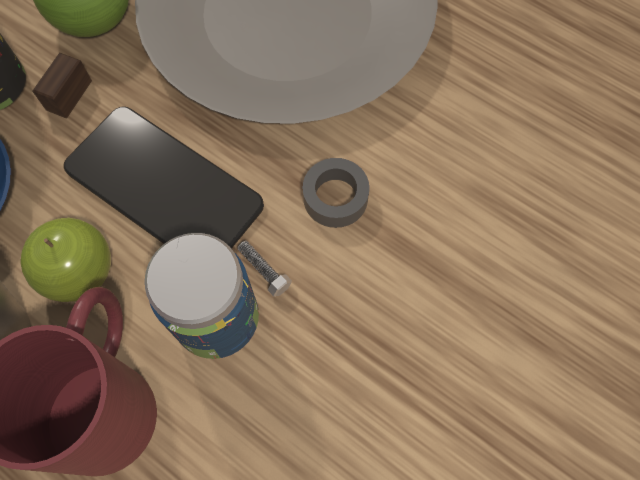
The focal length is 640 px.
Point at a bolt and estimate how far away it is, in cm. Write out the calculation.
Pixel: (265, 270)
Edges: (239, 245), (284, 290)
Size in pixels = sqrt((284 - 239)^2 + (290 - 245)^2) = 64 px
True size: about 4.9 cm
Distance = focal length * true size / size in pixels = 640 * 4.9 / 64 = 49.0 cm
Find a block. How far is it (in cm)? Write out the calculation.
Pixel: (62, 85)
Edges: (46, 110), (79, 60)
Size in pixels = sqrt((79 - 46)^2 + (110 - 60)^2) = 60 px
True size: about 4.9 cm
Distance = focal length * true size / size in pixels = 640 * 4.9 / 60 = 52.3 cm
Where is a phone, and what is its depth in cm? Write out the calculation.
Pixel: (161, 181)
Edges: (137, 224), (188, 148)
Size in pixels = sqrt((188 - 137)^2 + (224 - 148)^2) = 92 px
True size: about 7.4 cm
Distance = focal length * true size / size in pixels = 640 * 7.4 / 92 = 51.5 cm
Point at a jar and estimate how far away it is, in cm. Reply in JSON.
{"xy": [202, 295], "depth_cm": 37.7}
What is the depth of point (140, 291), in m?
0.478
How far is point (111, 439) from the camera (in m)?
0.367
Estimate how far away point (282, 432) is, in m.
0.440
